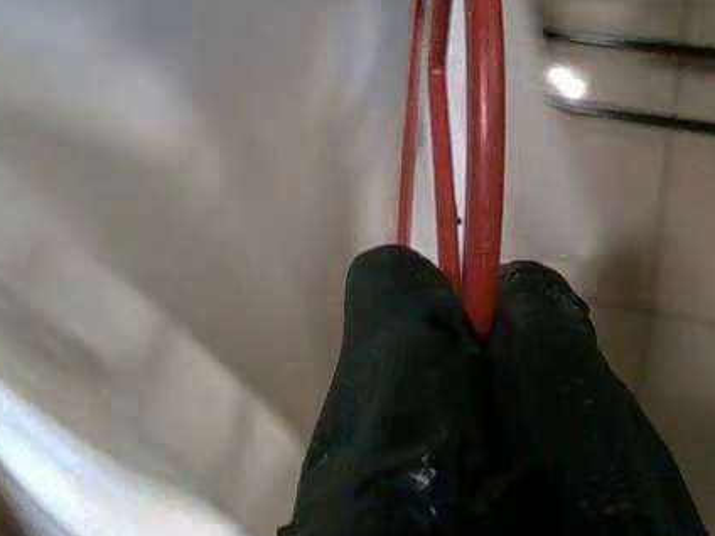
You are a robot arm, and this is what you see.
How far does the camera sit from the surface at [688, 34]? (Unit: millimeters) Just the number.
974

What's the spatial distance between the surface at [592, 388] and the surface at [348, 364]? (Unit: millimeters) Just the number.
24

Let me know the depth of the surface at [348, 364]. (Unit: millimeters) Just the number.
70

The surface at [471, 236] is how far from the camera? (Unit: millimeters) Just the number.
81

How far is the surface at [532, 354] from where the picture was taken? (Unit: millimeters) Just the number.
70

